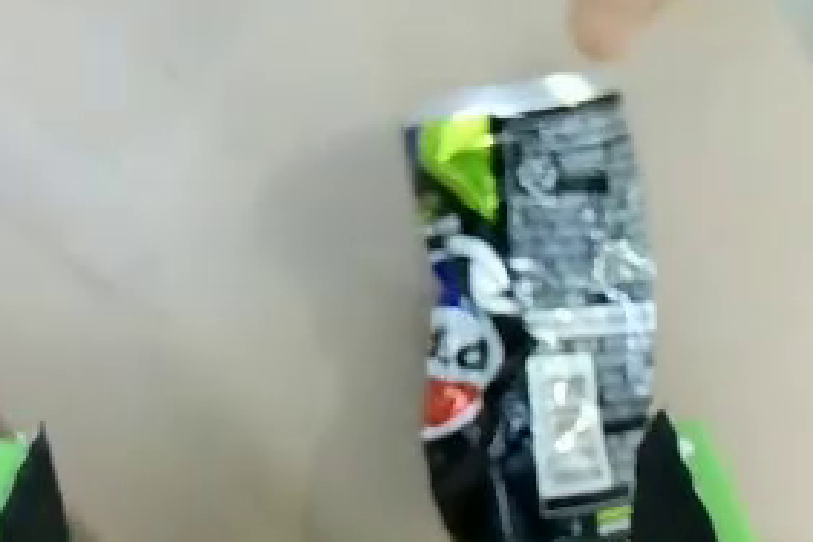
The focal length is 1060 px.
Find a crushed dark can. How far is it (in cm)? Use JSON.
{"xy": [526, 168], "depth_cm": 22.4}
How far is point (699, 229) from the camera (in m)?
0.269
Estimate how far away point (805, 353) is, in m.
0.270
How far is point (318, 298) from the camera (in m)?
0.267
